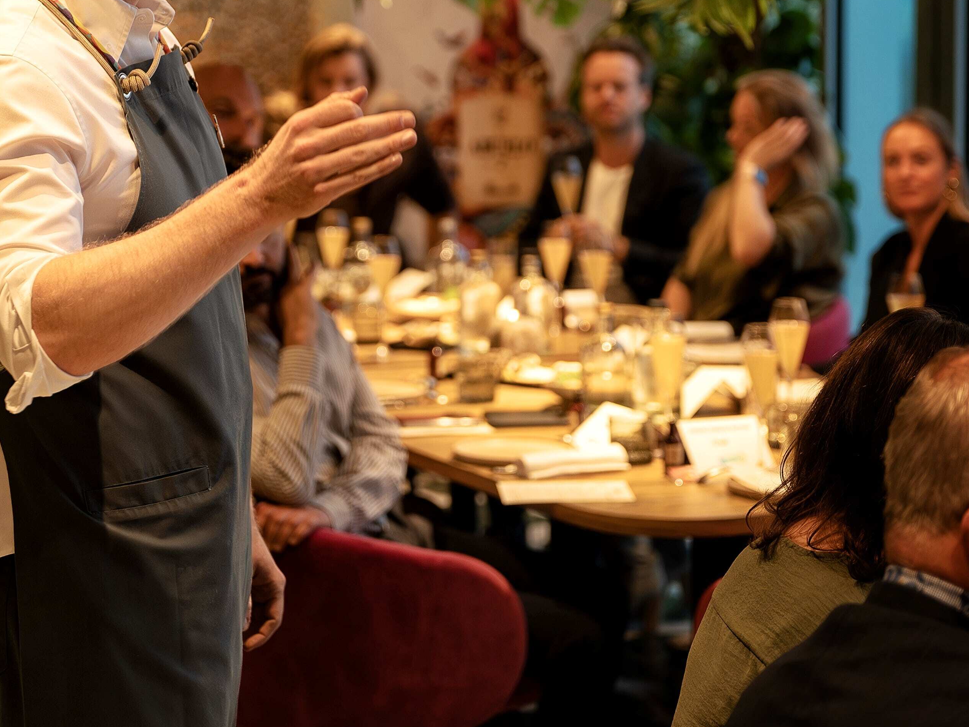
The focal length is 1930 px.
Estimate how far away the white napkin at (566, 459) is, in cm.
349.6
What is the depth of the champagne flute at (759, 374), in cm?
383.6
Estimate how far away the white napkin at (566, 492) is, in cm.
333.0
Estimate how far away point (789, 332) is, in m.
3.932
